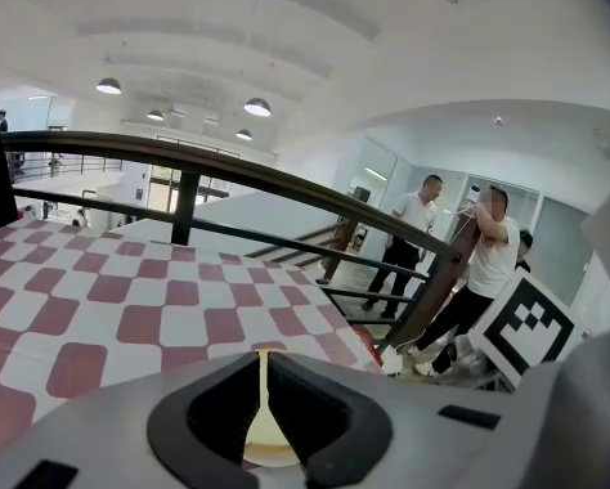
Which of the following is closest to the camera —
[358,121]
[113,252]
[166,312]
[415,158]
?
[166,312]

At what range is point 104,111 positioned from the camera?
3075 millimetres

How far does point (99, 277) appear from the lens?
0.237 metres

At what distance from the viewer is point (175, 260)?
0.405 meters

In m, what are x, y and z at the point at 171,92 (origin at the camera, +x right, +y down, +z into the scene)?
(-3.200, -4.133, 3.617)

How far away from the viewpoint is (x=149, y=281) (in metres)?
0.300

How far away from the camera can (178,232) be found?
553 millimetres

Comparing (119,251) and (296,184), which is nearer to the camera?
(119,251)

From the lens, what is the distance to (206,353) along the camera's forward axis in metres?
0.226

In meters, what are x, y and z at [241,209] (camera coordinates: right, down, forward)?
(-0.633, -0.369, 1.881)

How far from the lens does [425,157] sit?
3.321m

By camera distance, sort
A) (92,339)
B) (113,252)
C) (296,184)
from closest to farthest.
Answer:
(92,339) → (113,252) → (296,184)

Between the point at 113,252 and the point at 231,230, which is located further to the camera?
the point at 231,230

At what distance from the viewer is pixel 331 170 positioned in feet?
10.258

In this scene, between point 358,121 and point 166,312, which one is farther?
point 358,121

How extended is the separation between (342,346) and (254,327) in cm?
18.3

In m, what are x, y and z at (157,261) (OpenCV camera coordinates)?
(-0.339, 0.036, 0.367)

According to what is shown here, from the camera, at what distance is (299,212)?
2144mm

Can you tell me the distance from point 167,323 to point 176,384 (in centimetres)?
26.0

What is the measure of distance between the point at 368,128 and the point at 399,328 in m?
2.476

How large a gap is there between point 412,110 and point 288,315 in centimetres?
225.7

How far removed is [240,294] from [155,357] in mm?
222

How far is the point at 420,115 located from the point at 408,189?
2.438 m
